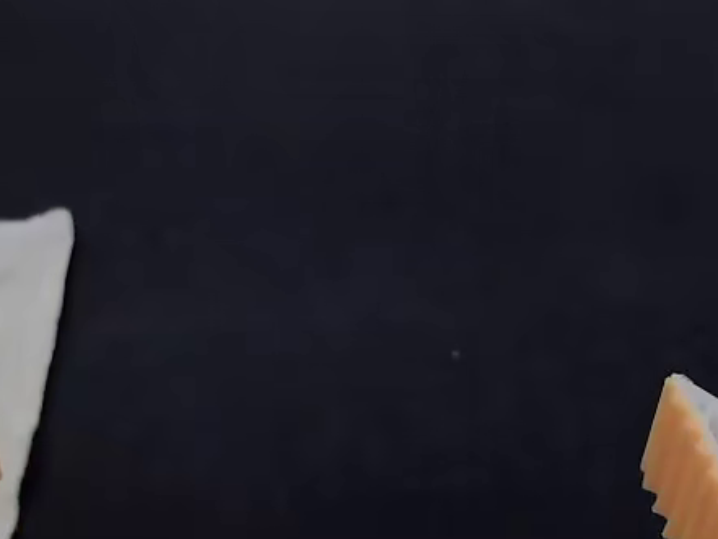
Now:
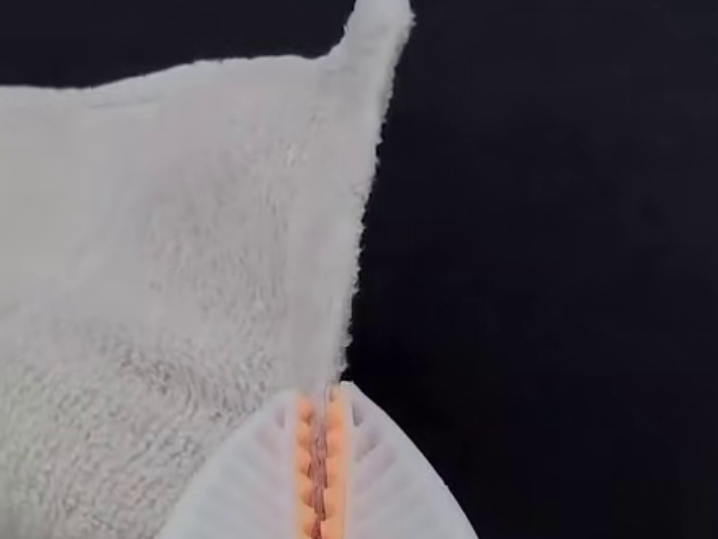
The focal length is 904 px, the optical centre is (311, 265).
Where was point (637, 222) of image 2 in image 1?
[135, 457]
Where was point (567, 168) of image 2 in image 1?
[84, 428]
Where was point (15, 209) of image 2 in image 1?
out of view
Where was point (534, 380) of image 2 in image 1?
out of view
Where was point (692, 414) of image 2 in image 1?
out of view
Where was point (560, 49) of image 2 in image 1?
[78, 340]
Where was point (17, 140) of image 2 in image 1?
out of view
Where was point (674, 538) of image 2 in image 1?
out of view
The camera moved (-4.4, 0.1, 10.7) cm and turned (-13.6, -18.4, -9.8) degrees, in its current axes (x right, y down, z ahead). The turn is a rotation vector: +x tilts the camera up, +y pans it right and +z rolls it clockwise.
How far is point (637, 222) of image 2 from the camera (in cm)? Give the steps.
Same point in image 1: (135, 457)
Lens distortion: too large to triangulate
Estimated depth ≈ 20.3 cm
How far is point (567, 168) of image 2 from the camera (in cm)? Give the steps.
Same point in image 1: (84, 428)
Lens distortion: too large to triangulate
Estimated depth ≈ 21.3 cm
